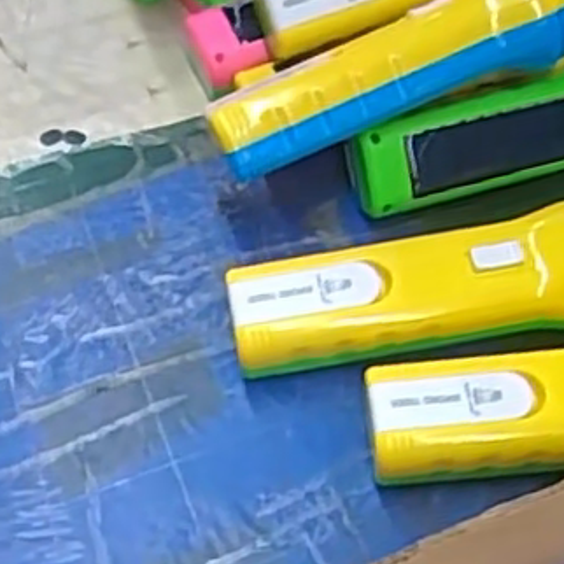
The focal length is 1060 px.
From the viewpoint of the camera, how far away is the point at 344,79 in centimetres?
42.3

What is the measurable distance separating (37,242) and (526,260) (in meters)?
0.208

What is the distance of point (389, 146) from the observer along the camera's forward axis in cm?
44.9

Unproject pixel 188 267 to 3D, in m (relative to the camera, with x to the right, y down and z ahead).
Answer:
(-0.040, -0.006, 0.457)

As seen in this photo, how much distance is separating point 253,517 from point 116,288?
11.6cm

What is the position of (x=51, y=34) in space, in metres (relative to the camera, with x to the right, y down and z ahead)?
(-0.116, -0.124, 0.528)

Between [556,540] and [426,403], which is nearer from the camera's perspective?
[556,540]

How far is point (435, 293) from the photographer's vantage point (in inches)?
16.17

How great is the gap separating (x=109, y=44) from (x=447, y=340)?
233 mm

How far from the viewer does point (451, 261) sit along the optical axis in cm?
41.6

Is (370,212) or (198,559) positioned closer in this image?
(198,559)

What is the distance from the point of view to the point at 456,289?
411mm

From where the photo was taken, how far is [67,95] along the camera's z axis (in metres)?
0.509

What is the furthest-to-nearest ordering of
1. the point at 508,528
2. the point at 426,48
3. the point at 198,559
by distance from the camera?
the point at 426,48 → the point at 198,559 → the point at 508,528

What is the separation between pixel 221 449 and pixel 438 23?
0.632ft

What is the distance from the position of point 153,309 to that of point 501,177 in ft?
0.531

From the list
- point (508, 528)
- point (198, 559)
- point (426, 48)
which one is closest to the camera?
point (508, 528)

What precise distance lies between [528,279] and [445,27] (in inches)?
4.25

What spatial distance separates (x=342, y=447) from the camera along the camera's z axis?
16.22 inches

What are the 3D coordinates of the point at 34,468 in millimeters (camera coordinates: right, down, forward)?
(-94, 71, 404)

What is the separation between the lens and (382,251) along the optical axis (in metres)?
0.423

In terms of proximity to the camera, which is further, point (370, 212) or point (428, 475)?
point (370, 212)

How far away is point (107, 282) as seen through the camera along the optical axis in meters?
0.448
